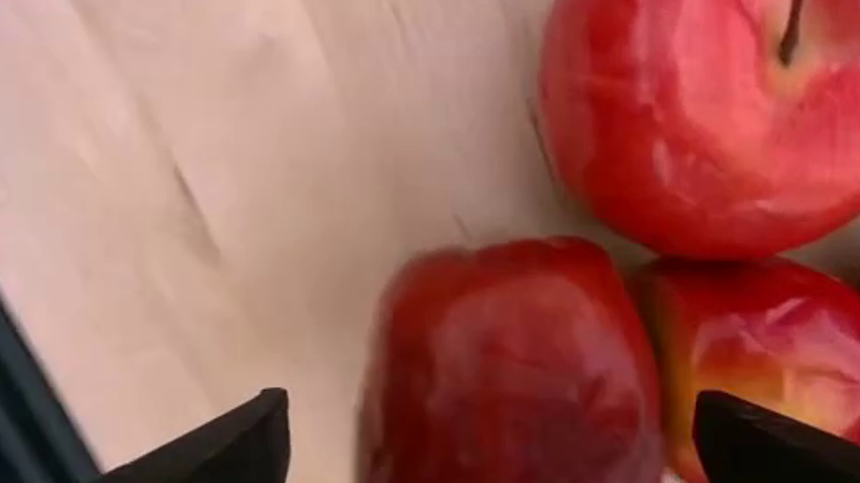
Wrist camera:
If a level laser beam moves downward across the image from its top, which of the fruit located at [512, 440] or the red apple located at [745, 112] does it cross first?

the red apple

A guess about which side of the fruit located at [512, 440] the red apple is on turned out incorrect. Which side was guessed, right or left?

left

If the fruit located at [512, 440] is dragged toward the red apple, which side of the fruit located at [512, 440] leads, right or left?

right

